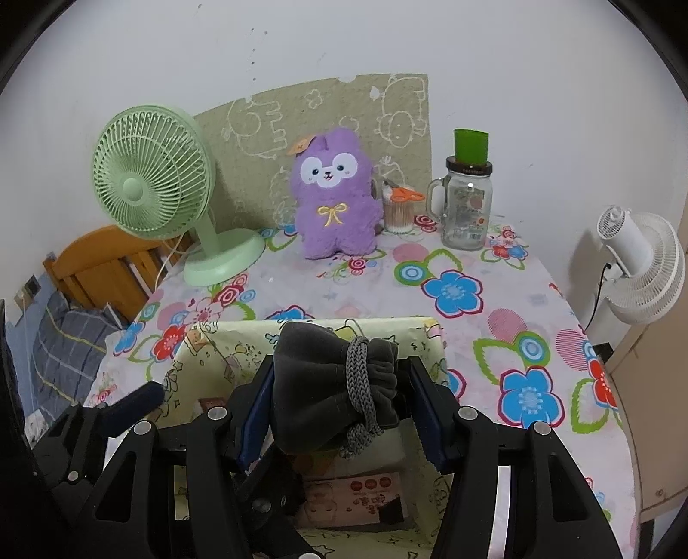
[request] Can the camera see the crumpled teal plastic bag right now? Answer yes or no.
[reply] no
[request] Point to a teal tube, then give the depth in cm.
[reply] no teal tube in this image
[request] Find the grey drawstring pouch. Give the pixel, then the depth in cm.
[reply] (331, 387), 9cm
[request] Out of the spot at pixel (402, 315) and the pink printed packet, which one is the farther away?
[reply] the spot at pixel (402, 315)
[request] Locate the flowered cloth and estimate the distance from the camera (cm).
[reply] (469, 293), 32cm
